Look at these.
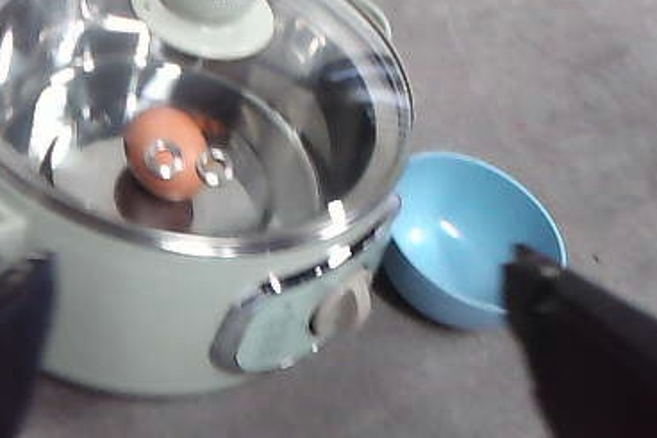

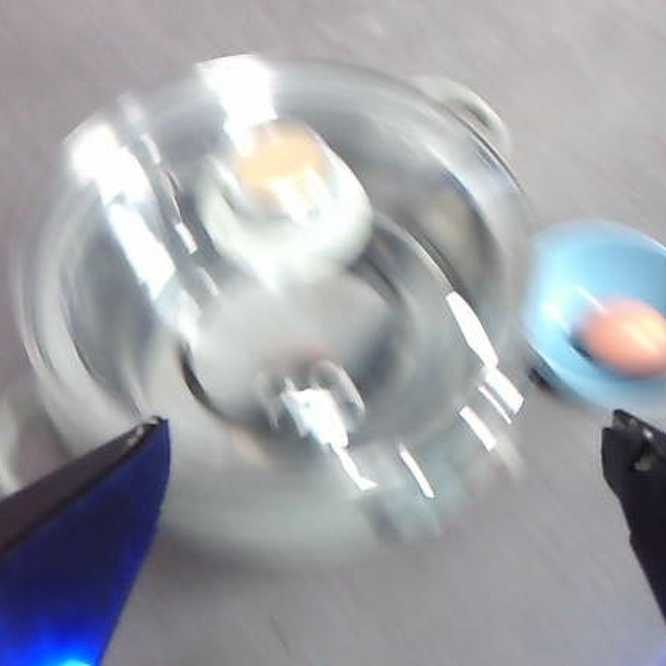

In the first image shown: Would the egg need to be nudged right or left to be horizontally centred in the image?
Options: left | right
right
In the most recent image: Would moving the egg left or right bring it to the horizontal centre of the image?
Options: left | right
left
